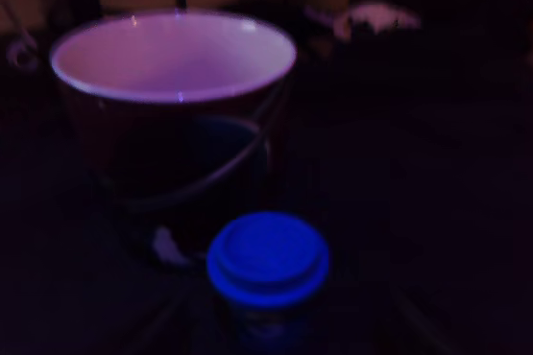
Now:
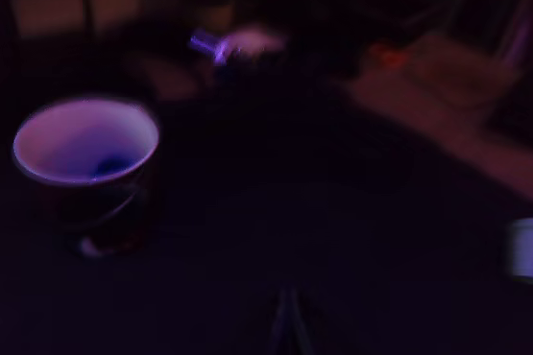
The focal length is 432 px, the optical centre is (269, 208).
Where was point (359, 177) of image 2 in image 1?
out of view
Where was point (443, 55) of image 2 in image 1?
out of view
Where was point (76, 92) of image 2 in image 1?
hidden
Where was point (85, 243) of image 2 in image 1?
[160, 240]
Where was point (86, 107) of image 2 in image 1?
[177, 21]
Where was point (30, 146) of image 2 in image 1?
[83, 61]
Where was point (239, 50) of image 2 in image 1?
[363, 22]
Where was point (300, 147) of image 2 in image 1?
[480, 123]
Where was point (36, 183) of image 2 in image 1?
[84, 110]
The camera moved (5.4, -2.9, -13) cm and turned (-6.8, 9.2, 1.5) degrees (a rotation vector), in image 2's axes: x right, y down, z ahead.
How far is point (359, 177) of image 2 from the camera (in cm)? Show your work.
In image 1: out of view, so can't triangulate
Depth by eye ~ 38.4 cm
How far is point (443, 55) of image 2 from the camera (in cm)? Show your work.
In image 1: out of view, so can't triangulate
Depth by eye ~ 59.3 cm
